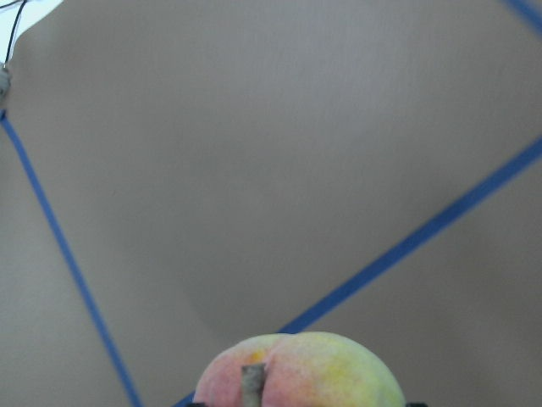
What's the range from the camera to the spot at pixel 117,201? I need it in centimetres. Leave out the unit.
35.3

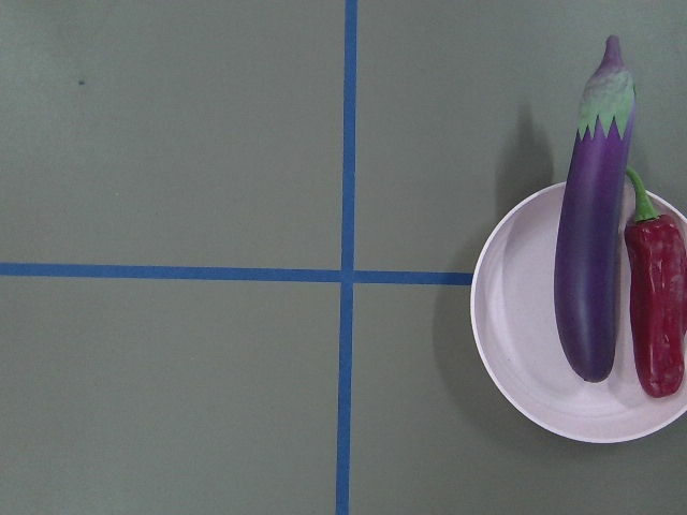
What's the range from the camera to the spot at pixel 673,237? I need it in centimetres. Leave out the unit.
37.7

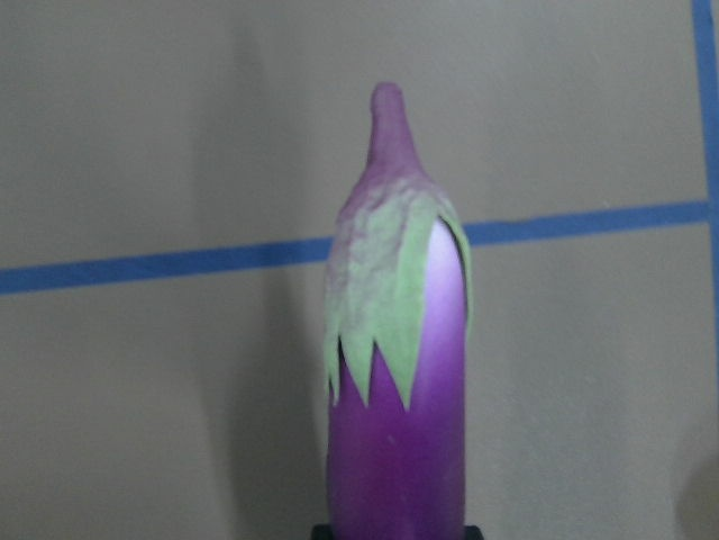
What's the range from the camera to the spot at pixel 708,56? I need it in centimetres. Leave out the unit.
26.7

